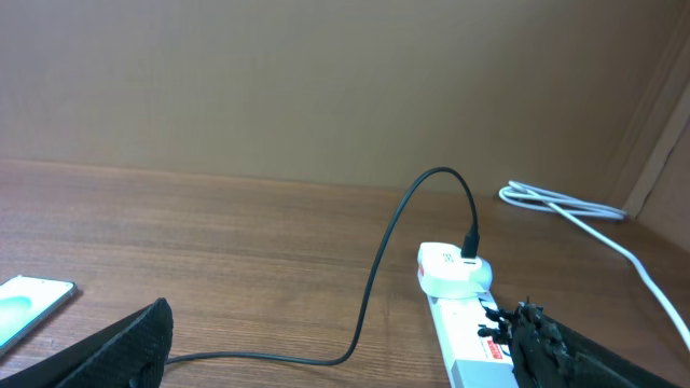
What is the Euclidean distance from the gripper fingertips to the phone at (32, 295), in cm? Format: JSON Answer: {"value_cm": 36.9}
